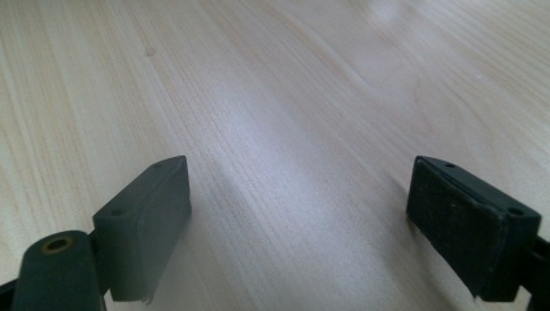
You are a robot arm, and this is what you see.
Operator: What's the distance to the spot at 419,275 from the camera position?
Robot: Around 9.3 cm.
Operator: Say the depth of the spot at 243,42.
Robot: It's about 14.7 cm away.
Operator: Could you tell me how far apart the spot at 213,26 and the spot at 197,253 really are?
Robot: Estimated: 11.9 cm.
Operator: Give the depth of the spot at 489,103 relative to the camera.
Robot: I'd estimate 12.7 cm.
Operator: What's the depth to the spot at 322,27?
Robot: 15.2 cm from the camera.
